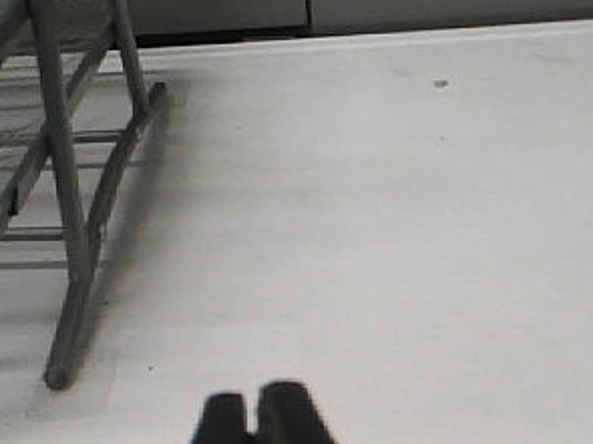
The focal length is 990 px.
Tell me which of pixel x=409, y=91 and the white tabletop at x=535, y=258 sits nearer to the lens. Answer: white tabletop at x=535, y=258
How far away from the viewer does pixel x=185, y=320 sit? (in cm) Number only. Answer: 42.5
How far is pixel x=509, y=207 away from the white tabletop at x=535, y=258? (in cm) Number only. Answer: 4.3
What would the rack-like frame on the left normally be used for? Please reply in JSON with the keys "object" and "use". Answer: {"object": "rack-like frame", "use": "probably holding or drying items such as dishes"}
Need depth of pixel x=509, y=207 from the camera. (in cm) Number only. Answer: 48.5
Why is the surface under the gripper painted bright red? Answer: The surface under the gripper isn't red; it's white or pale grey.
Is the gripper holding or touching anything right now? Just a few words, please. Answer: Nothing, it looks empty.
